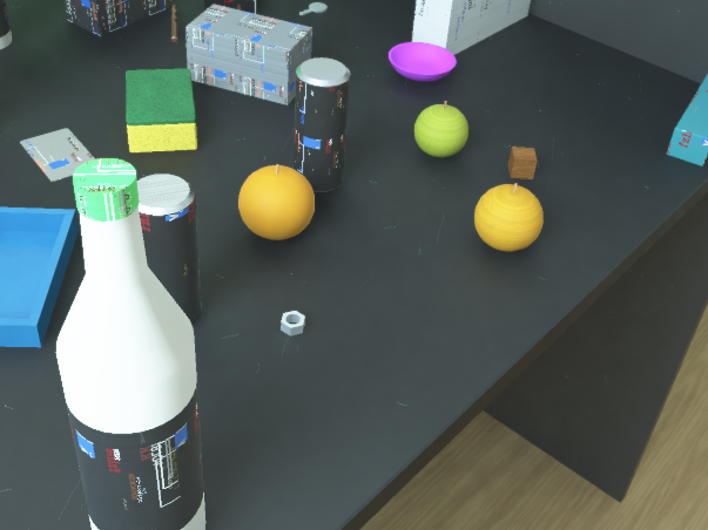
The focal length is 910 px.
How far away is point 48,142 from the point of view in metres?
0.989

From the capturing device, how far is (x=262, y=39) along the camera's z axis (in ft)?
3.455

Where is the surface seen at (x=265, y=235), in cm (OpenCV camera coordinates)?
(-8.3, -2.8, 86.5)

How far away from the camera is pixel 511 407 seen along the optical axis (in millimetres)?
1769

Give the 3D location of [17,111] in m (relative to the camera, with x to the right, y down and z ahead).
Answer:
(-0.379, -0.173, 1.031)

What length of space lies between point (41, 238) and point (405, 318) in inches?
13.82

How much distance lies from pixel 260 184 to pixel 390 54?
0.379 meters

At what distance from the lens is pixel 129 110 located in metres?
0.974

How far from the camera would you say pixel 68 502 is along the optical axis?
65.6 cm

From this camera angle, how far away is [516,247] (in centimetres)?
87.7

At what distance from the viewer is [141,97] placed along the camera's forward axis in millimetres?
995

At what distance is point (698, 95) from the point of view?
1.094 m

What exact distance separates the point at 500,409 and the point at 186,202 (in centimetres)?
120.8

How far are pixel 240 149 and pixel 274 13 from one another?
34.3cm

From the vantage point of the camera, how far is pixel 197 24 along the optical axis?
107.1cm

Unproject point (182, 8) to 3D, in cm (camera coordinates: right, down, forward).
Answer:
(-23.7, -35.4, 125.5)
